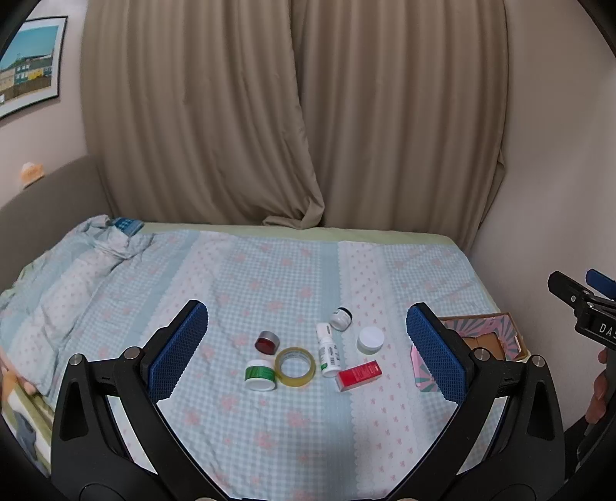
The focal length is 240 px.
Which has the lower depth value, point x=126, y=191 or point x=210, y=289? point x=210, y=289
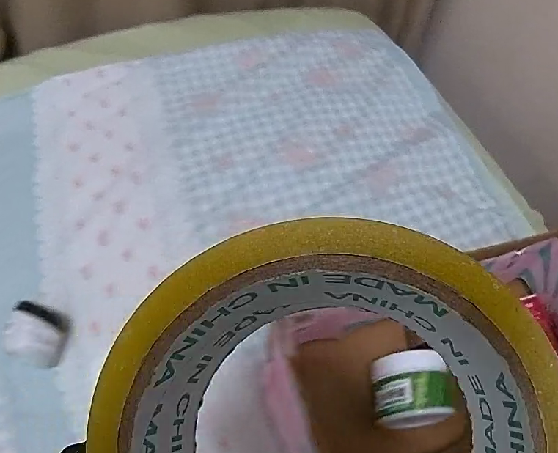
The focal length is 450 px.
Which has the lower depth value, point x=4, y=166 or point x=517, y=129? point x=4, y=166
